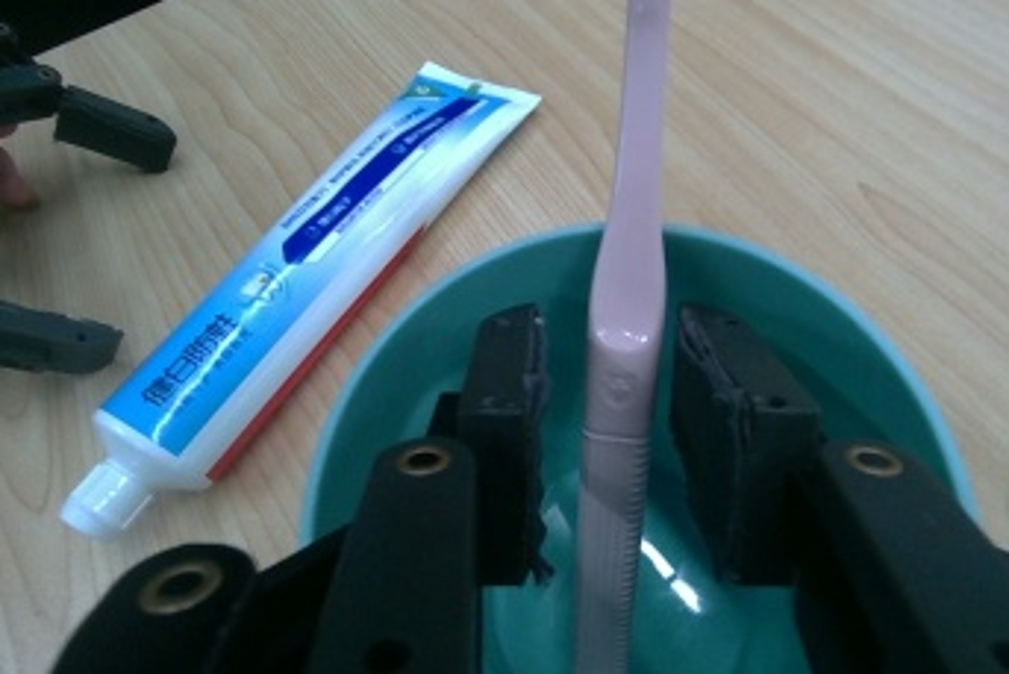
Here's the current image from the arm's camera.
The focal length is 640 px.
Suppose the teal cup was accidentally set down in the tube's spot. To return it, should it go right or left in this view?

right

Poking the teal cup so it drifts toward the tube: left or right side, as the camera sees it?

right

